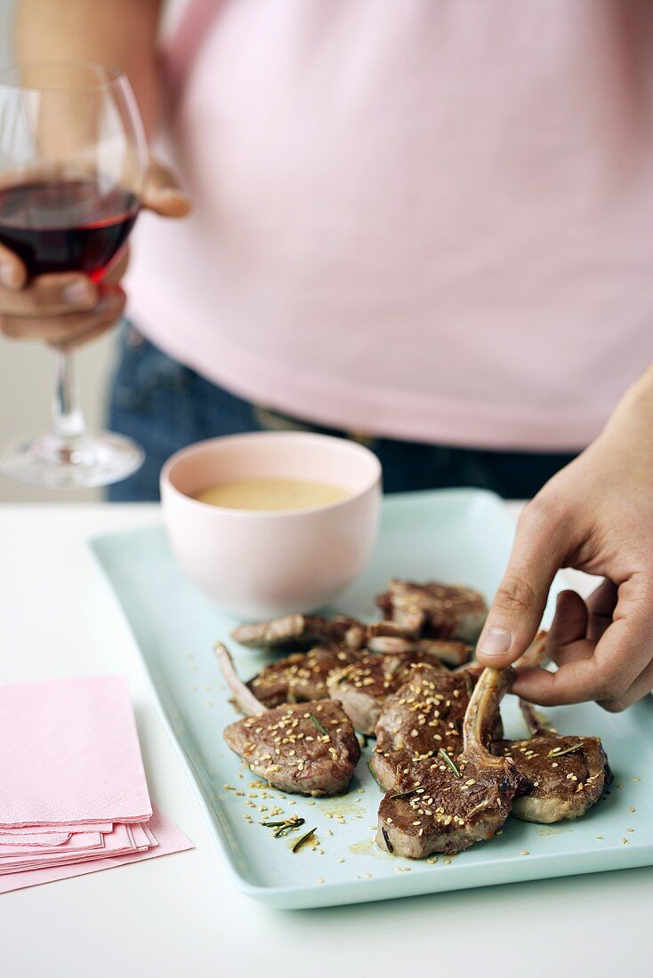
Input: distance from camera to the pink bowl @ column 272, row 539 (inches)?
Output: roughly 33.1 in
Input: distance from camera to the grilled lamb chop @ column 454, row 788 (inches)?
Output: roughly 27.7 in
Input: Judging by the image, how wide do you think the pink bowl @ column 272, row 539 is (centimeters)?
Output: roughly 10.9 cm
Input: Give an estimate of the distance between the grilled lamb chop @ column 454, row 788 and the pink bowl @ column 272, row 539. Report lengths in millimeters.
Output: roughly 188 mm
